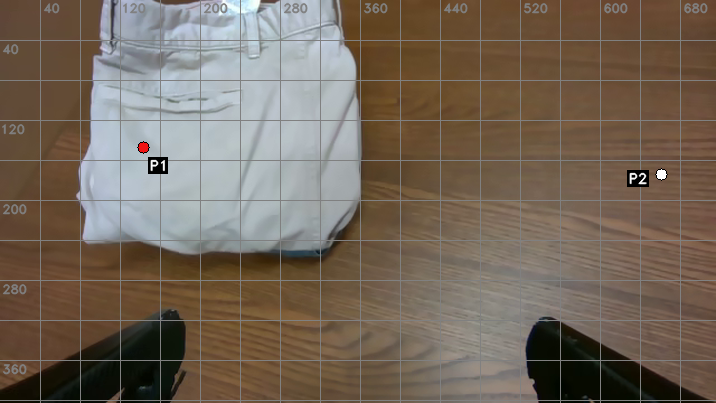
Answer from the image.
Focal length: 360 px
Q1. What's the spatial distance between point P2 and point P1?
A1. approximately 51.6 centimetres

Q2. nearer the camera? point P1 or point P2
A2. point P1

